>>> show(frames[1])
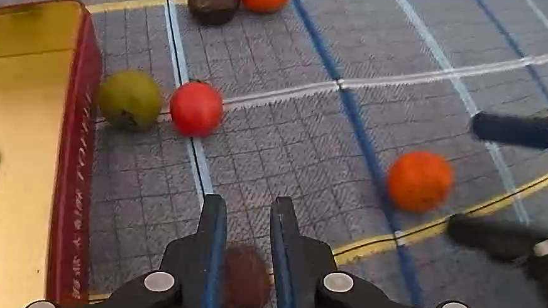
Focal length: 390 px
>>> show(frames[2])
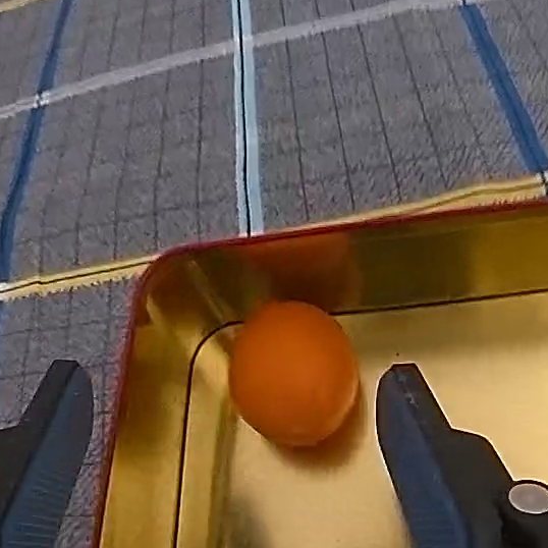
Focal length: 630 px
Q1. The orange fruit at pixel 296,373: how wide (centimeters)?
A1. 3.3 centimetres

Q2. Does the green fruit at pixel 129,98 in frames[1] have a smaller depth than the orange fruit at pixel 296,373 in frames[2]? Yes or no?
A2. No

